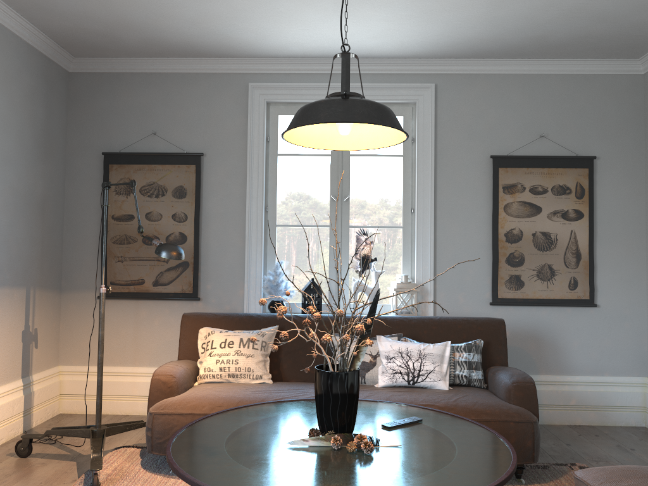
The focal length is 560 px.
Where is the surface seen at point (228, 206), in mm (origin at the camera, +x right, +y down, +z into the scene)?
(-738, -254, 4349)

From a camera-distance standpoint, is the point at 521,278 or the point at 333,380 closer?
the point at 333,380

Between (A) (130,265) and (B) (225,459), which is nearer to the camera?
(B) (225,459)

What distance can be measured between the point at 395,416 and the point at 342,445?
49 centimetres

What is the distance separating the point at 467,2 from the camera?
336 centimetres

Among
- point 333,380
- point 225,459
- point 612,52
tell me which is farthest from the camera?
point 612,52

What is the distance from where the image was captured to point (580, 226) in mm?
4220

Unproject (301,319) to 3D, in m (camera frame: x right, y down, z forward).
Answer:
(-0.15, 0.53, 3.71)

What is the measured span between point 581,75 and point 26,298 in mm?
4387

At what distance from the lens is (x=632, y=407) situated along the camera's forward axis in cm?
415

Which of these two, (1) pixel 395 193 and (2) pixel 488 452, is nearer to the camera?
(2) pixel 488 452

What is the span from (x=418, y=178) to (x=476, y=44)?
1.03 m

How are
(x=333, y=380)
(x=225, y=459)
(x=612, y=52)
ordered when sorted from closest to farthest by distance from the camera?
(x=225, y=459) < (x=333, y=380) < (x=612, y=52)

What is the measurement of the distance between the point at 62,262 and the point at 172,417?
6.58 feet

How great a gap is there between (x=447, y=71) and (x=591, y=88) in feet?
3.63

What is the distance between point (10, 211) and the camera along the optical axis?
12.0 ft

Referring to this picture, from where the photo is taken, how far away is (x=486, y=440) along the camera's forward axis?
7.17 ft

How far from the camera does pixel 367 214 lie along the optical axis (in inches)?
172

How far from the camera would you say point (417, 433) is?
89.1 inches

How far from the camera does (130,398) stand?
4.27m

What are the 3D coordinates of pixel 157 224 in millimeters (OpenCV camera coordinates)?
(-1282, -116, 4316)

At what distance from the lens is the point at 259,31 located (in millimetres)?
3813

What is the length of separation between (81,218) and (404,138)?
10.1 feet
